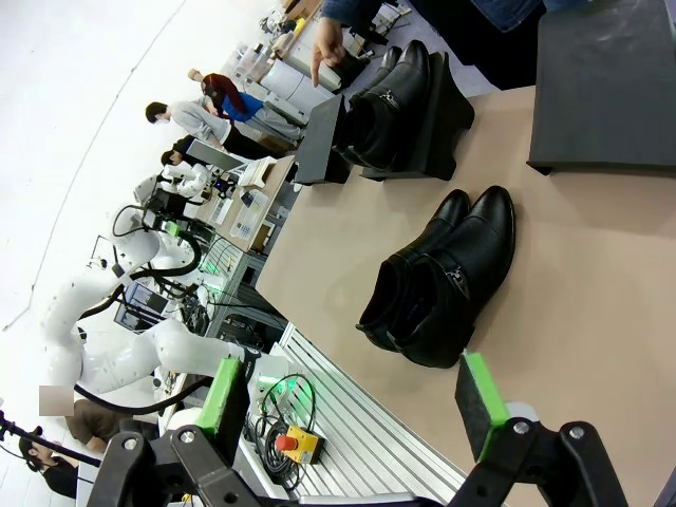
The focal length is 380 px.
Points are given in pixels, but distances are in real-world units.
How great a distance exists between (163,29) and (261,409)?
3.753 meters

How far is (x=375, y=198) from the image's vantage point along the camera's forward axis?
33.04 inches

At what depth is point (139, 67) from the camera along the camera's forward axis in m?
3.061

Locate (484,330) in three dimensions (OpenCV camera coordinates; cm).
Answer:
(19.0, 9.0, 47.0)

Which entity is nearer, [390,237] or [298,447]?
[390,237]

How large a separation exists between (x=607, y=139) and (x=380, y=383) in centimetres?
47.1

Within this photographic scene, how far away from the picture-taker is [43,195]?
288.3 centimetres

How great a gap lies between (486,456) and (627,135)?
0.410 meters

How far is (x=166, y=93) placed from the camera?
324.8 centimetres

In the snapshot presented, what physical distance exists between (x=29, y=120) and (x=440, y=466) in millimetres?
4159

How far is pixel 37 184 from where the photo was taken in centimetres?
283.1

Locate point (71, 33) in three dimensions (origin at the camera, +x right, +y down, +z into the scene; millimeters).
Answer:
(-2653, -2260, 2624)

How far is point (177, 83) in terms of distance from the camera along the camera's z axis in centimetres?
327.9

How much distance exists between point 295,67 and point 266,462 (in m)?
3.462

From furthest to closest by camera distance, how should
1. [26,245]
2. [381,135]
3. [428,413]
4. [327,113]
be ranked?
[26,245] > [327,113] > [381,135] > [428,413]

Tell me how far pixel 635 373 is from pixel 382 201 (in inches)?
23.89

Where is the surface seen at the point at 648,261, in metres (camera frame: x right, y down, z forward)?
(0.331, 0.000, 0.314)

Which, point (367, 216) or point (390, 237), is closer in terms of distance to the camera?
point (390, 237)

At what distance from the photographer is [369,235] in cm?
79.7

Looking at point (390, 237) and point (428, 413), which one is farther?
point (390, 237)

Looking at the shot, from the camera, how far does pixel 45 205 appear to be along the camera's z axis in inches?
114.70

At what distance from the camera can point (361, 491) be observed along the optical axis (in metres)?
0.669

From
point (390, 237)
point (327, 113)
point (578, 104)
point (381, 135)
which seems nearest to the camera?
point (578, 104)
